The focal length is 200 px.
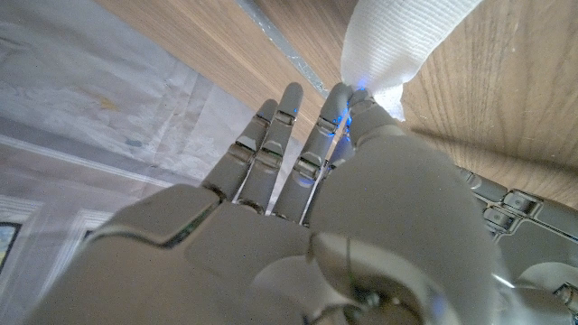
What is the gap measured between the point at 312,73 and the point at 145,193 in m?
0.341

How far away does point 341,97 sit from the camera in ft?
0.412

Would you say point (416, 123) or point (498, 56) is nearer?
point (498, 56)

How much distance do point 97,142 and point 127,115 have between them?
0.055 metres

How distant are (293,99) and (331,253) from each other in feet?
0.338

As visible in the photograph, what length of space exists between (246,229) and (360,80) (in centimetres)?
10.7

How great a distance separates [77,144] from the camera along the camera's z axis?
289 millimetres

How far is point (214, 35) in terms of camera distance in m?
0.232

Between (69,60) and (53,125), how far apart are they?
0.085 meters

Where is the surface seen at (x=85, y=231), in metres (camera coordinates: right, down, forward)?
(-0.322, 0.089, 0.312)

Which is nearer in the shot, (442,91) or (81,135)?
(442,91)

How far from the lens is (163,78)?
34.8cm

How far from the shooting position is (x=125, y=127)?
323mm

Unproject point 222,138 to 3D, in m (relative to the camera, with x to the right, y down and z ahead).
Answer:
(-0.153, -0.063, 0.439)

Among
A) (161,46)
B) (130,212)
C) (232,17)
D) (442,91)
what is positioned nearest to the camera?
(130,212)

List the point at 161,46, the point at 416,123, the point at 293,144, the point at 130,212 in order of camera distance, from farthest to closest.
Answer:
the point at 293,144 > the point at 161,46 > the point at 416,123 > the point at 130,212

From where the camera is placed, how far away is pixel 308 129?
0.442m

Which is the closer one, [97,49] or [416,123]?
[416,123]

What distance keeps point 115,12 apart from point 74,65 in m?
0.088

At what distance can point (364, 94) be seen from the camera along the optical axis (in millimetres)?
122

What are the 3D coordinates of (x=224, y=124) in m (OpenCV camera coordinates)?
(-0.149, -0.092, 0.438)

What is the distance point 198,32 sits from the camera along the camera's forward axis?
0.792 feet

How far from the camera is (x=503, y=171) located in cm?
25.9
